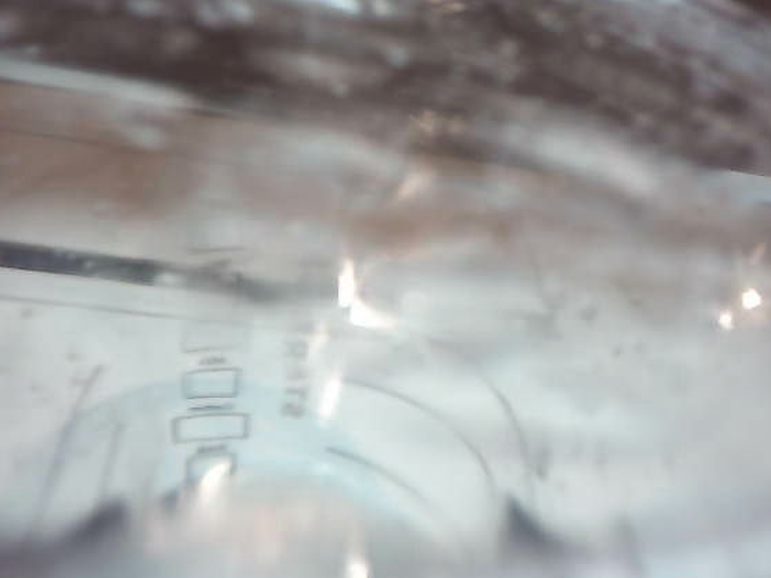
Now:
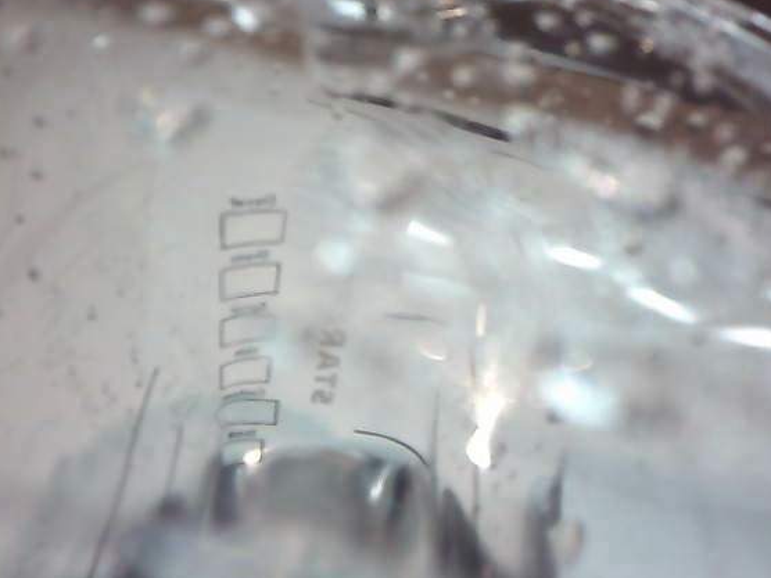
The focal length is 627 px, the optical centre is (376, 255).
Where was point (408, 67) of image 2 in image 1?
out of view
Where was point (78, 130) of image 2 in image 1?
out of view
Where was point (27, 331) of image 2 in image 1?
out of view
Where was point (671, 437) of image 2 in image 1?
out of view
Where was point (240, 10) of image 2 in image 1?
out of view
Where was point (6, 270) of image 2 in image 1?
out of view
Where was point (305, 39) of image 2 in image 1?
out of view
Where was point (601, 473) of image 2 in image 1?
out of view
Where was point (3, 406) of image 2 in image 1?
out of view
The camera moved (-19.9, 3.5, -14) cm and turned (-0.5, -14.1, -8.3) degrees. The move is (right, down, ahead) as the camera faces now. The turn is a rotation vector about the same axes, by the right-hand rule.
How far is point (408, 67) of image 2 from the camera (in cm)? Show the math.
Same point in image 1: out of view, so can't triangulate
Depth ≈ 47.7 cm
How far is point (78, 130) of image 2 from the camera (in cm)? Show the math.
Same point in image 1: out of view, so can't triangulate
Depth ≈ 39.6 cm
